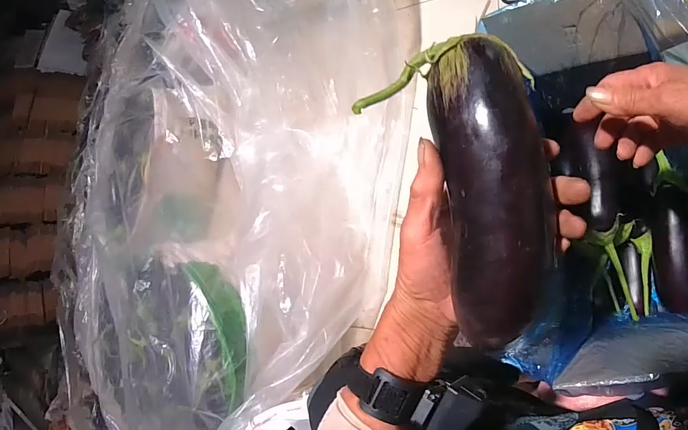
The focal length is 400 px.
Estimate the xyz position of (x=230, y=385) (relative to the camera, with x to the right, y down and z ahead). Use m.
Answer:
(-0.260, 0.343, 0.775)

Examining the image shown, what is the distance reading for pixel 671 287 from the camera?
1.105ft

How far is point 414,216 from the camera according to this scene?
24.4cm

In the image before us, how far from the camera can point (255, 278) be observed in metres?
0.808

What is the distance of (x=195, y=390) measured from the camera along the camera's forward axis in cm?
76.2

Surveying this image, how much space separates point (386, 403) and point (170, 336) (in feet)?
2.551

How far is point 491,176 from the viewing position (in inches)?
8.15

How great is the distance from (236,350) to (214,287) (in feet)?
0.463

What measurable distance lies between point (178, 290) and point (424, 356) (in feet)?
2.427

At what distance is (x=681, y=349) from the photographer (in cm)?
22.2

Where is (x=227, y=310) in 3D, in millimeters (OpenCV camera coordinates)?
(-254, 189, 808)

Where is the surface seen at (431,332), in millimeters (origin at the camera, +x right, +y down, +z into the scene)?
(61, 83, 270)

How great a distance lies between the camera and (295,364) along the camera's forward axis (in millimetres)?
776

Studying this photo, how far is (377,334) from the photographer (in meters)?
0.271

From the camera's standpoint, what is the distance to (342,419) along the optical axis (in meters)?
0.266
